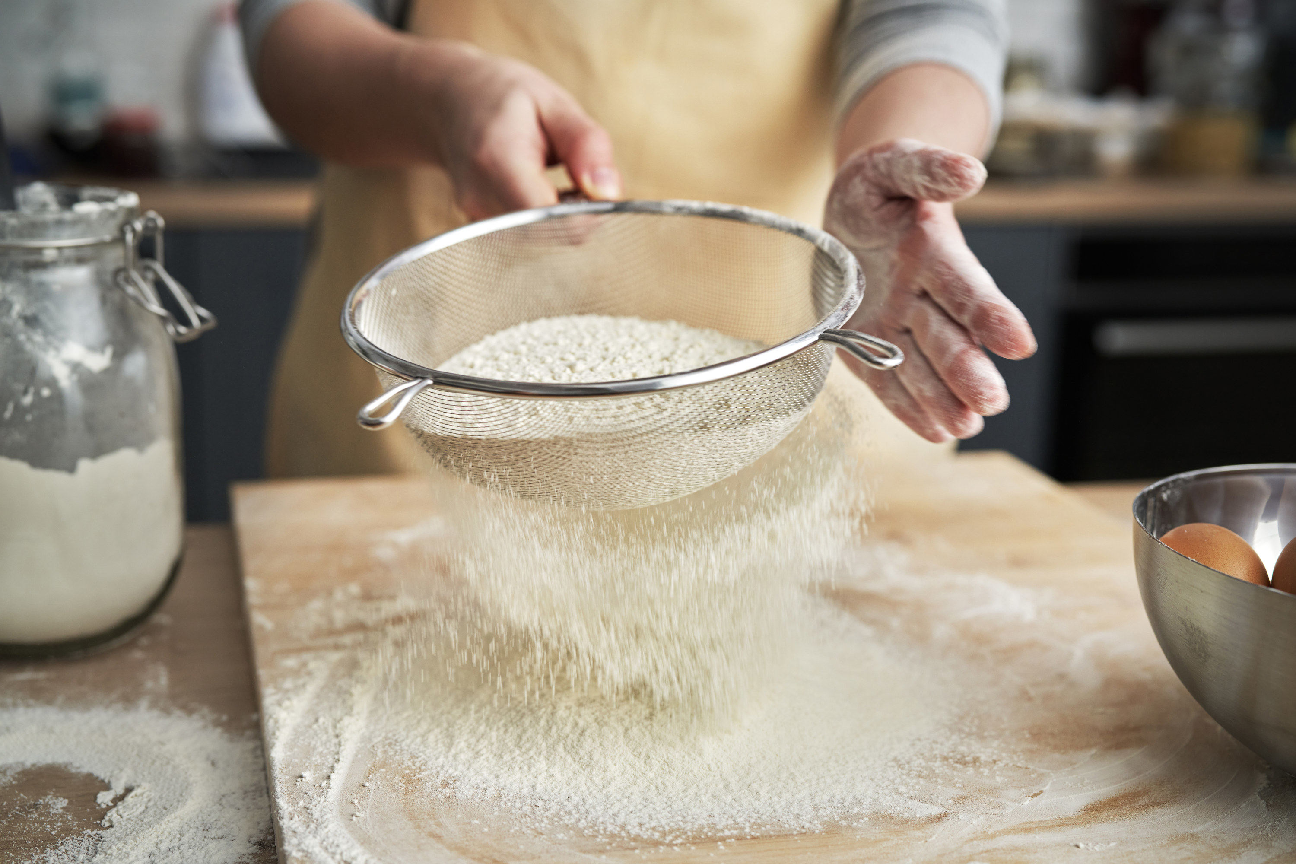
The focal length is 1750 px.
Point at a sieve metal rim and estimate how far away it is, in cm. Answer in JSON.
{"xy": [603, 386], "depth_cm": 64.6}
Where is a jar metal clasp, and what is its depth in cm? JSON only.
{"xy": [156, 275], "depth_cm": 77.3}
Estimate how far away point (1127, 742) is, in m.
0.70
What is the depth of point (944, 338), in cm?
70.2
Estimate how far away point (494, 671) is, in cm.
74.7
